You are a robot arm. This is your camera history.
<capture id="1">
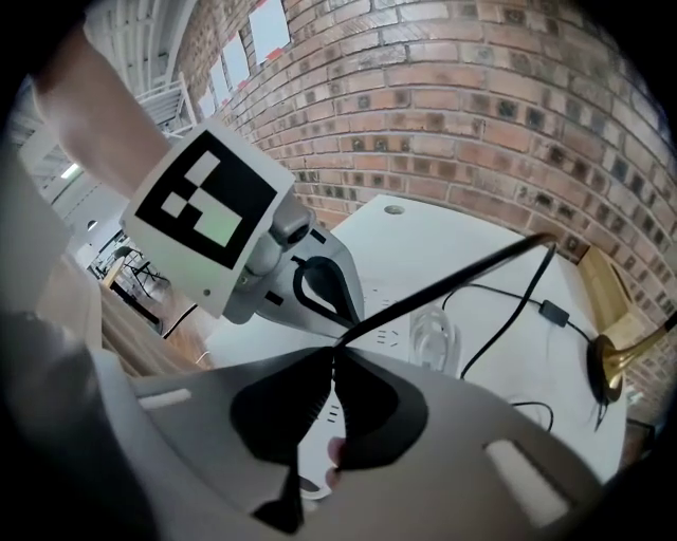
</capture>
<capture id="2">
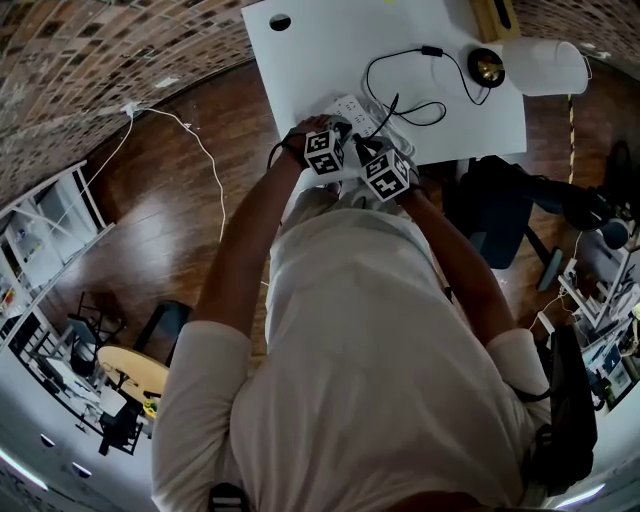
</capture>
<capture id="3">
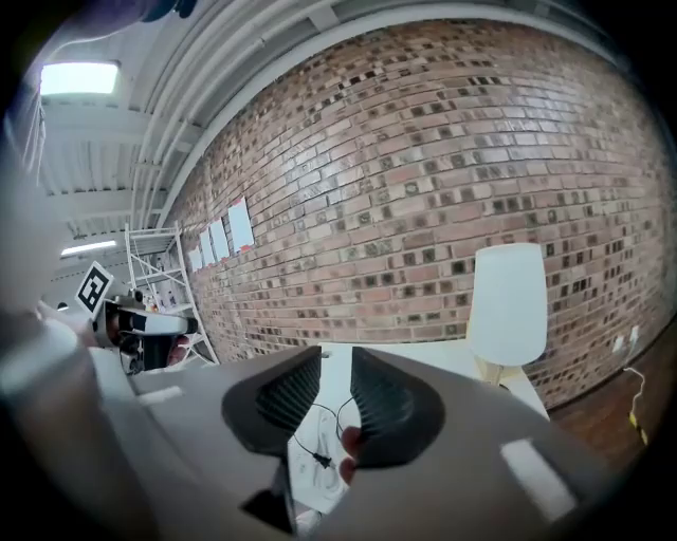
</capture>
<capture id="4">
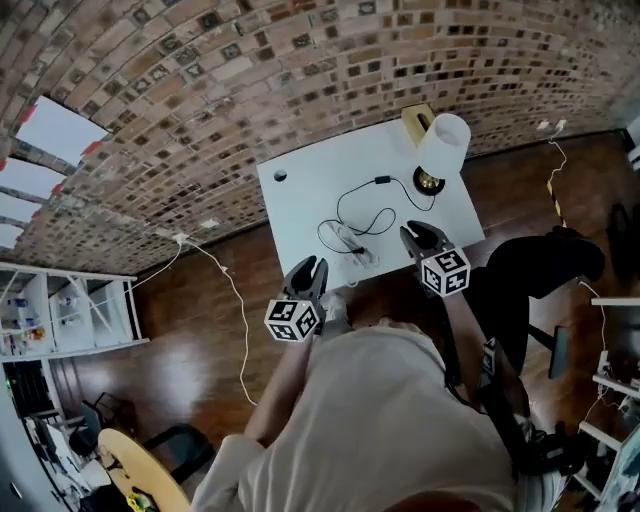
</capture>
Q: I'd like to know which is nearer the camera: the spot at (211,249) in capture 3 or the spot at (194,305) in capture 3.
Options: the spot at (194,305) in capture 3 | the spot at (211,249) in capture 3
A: the spot at (211,249) in capture 3
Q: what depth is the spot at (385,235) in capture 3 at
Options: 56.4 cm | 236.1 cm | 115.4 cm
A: 56.4 cm
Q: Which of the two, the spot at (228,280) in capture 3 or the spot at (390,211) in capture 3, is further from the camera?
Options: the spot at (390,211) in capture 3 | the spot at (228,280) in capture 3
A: the spot at (228,280) in capture 3
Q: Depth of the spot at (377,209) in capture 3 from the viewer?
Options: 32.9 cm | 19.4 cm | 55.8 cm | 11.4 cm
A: 55.8 cm
